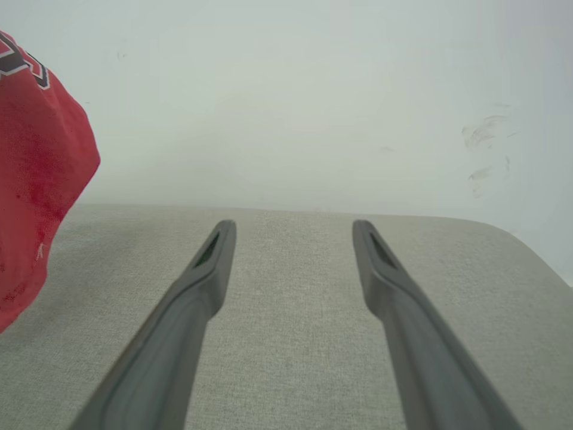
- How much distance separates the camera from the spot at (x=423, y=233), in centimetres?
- 44.4 cm.
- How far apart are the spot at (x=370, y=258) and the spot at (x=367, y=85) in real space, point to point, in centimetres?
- 56.7 cm.
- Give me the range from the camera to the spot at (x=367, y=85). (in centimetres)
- 56.5 cm.
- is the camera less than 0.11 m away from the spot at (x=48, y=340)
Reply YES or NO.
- NO.
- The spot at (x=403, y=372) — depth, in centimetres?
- 6.6 cm.
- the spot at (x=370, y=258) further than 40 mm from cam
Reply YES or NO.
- YES.
